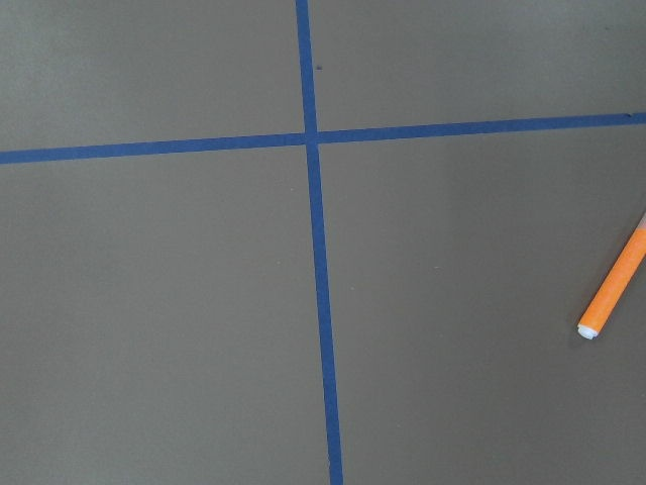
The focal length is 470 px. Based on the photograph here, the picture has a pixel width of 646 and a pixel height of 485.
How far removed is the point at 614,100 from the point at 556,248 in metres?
0.137

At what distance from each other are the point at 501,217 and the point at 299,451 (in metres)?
0.247

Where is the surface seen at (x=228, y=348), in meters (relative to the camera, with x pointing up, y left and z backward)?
(-0.082, 0.075, -0.370)

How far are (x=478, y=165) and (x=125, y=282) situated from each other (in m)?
0.301

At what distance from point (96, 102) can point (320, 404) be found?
0.996ft

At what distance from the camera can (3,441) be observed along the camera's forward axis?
36.0 cm

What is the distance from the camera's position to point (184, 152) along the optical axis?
0.381 m

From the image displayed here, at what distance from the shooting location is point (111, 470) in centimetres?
36.0

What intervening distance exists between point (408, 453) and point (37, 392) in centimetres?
29.3

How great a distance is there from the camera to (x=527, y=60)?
39.5cm

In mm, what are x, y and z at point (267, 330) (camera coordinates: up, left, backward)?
(-69, 44, -372)

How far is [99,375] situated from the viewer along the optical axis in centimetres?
36.6

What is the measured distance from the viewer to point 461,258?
381 millimetres

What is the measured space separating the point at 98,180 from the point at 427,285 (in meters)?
0.278

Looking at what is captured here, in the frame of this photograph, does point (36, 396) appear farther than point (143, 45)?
No

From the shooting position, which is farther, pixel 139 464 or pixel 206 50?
pixel 206 50

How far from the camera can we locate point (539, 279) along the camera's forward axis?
0.381 metres

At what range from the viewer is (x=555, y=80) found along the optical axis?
0.394m

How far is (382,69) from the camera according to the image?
1.282 ft

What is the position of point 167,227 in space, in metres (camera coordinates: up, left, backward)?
(0.013, 0.125, -0.376)

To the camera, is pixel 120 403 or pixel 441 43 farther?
pixel 441 43
